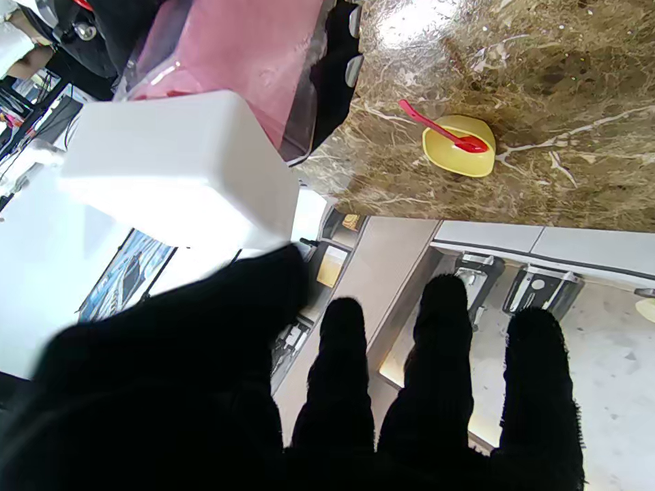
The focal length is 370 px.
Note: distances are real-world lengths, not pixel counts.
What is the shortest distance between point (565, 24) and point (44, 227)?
361.1cm

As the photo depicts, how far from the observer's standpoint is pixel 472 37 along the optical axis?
0.369 meters

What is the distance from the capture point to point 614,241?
62.9 cm

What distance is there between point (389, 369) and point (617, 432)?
15.11 inches

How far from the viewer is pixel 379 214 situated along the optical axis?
920 millimetres

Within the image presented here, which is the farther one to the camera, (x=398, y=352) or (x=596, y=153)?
(x=398, y=352)

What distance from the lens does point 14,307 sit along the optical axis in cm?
311.1

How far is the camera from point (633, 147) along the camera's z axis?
39.2 cm

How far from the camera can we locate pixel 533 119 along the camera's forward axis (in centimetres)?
42.5

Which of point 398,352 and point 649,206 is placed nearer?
point 649,206

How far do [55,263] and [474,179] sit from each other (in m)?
3.561

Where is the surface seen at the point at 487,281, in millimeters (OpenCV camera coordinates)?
(314, 71, 746)

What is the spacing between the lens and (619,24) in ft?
0.973

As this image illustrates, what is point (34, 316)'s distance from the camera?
3205mm

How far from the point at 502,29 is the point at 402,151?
0.276 metres

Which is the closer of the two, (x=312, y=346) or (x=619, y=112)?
(x=619, y=112)

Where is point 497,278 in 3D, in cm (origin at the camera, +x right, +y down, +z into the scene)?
(32.8, 6.5, 73.4)
